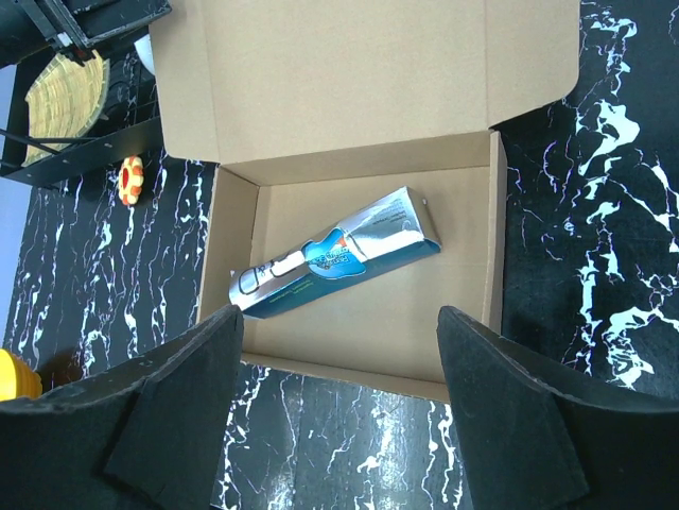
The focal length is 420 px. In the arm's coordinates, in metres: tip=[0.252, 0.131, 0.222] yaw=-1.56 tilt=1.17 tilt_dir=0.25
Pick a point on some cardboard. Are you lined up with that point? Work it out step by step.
Cardboard: pixel (329, 105)
Where the gripper would land if lowered vertically: (472, 336)
Error right in the image ≈ -0.080 m
Error up in the image ≈ 0.183 m
Image right, in the arm's axes = (cos(yaw), sin(yaw)) = (cos(-1.56), sin(-1.56)) = (0.011, -1.000)
Image up, in the arm's axes = (-sin(yaw), cos(yaw)) = (1.000, 0.011)
Move = error right × image right + error up × image up = -0.080 × (0.011, -1.000) + 0.183 × (1.000, 0.011) = (0.182, 0.082) m
Goal = tip + move = (0.252, 0.131) + (0.182, 0.082) = (0.434, 0.213) m
Distance to move = √(0.182² + 0.082²) = 0.200 m
Lined up (within 0.02 m)? 0.200 ≥ 0.02, so no
